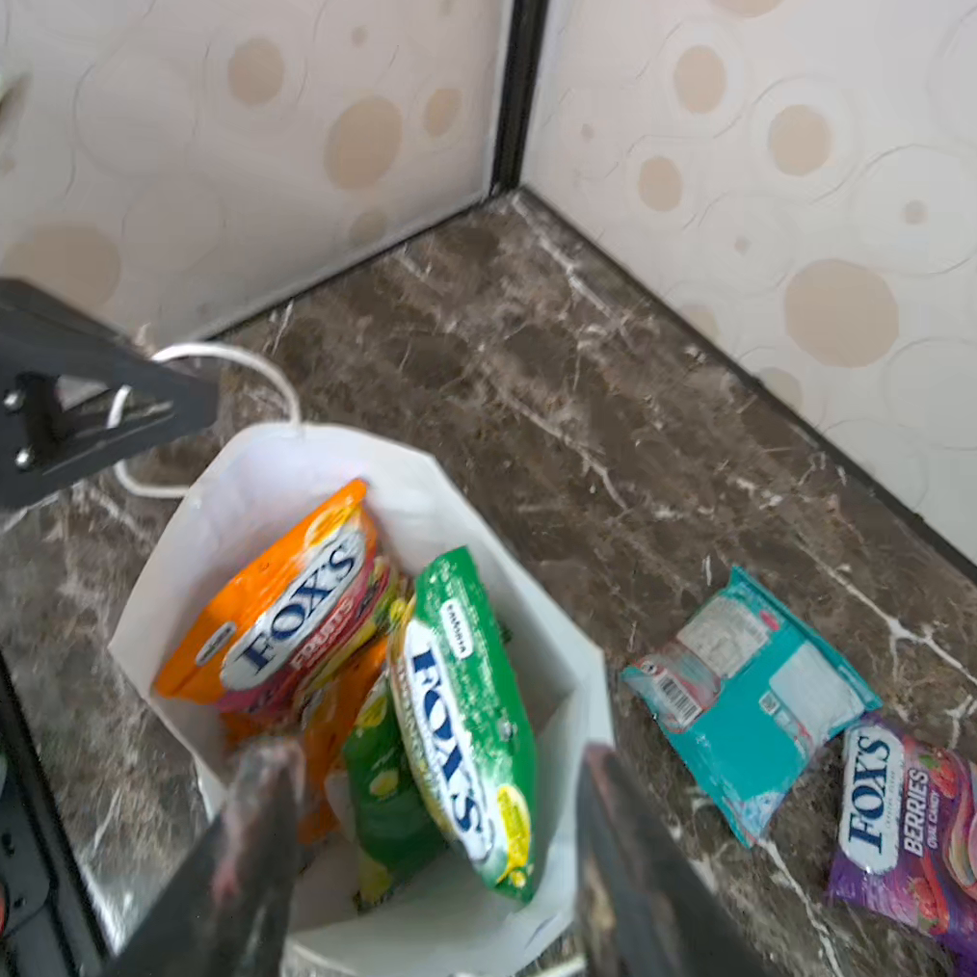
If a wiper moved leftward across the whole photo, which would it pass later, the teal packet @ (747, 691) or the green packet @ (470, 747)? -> the green packet
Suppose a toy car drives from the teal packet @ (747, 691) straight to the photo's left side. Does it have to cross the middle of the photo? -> yes
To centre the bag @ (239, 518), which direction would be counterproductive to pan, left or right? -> right
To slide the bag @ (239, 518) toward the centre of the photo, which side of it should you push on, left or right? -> left
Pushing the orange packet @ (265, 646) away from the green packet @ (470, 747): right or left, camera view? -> left
